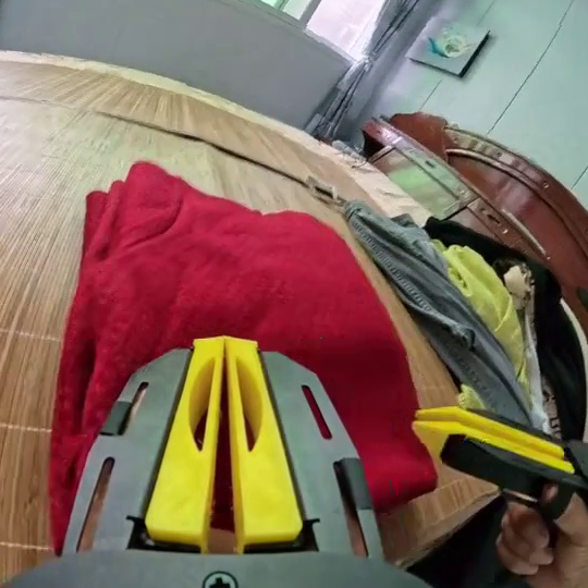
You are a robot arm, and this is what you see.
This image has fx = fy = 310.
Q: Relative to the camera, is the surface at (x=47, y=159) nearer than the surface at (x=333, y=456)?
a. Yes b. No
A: b. No
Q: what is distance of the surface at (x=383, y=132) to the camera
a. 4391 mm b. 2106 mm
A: b. 2106 mm
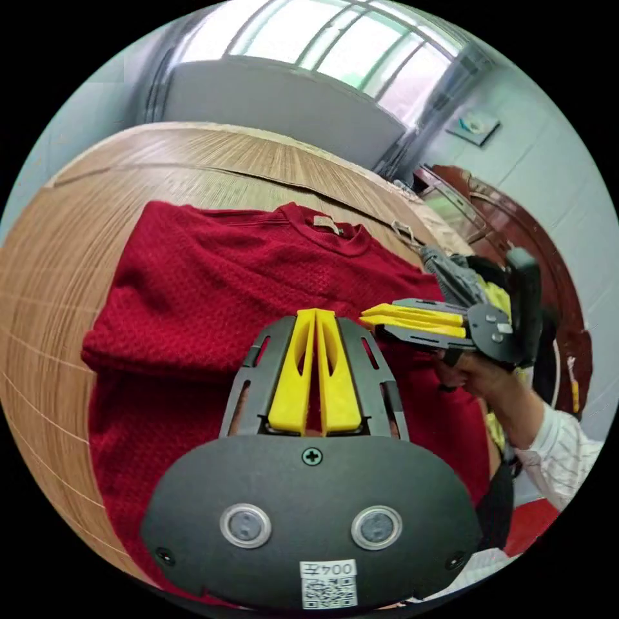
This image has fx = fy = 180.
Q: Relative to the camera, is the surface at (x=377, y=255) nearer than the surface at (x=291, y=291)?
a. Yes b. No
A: b. No
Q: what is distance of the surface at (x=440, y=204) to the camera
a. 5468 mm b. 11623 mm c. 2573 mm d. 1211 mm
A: d. 1211 mm
